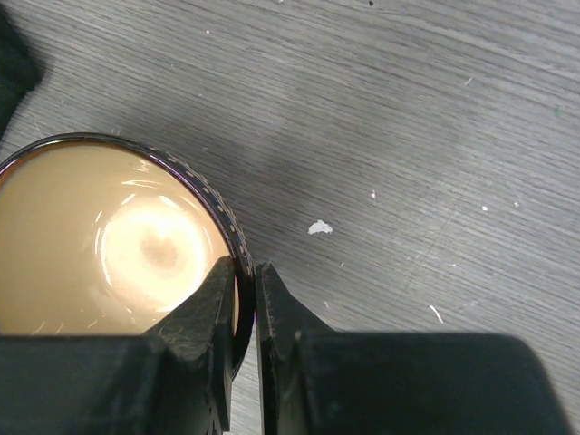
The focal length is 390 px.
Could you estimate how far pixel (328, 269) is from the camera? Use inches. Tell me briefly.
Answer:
In camera coordinates, pixel (328, 269) has a depth of 7.2 inches.
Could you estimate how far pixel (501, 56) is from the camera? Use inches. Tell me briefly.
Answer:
In camera coordinates, pixel (501, 56) has a depth of 6.1 inches.
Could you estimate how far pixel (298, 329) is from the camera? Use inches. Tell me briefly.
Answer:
In camera coordinates, pixel (298, 329) has a depth of 3.3 inches.
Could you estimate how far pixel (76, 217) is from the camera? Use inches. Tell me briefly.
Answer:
In camera coordinates, pixel (76, 217) has a depth of 6.4 inches.
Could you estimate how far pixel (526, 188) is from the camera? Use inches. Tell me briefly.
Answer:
In camera coordinates, pixel (526, 188) has a depth of 6.5 inches.
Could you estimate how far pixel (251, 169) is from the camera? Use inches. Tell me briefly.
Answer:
In camera coordinates, pixel (251, 169) has a depth of 6.9 inches.
